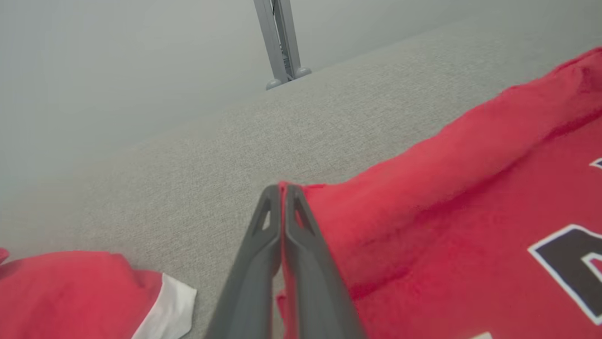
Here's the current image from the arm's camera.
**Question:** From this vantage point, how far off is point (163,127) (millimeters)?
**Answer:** 586 millimeters

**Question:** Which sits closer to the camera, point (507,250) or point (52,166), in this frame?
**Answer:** point (507,250)

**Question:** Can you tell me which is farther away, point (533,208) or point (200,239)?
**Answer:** point (200,239)

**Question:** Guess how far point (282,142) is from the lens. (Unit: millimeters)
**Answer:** 251 millimeters

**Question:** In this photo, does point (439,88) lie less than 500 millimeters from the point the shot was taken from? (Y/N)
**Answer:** Y

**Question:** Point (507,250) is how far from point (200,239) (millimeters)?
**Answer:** 183 millimeters

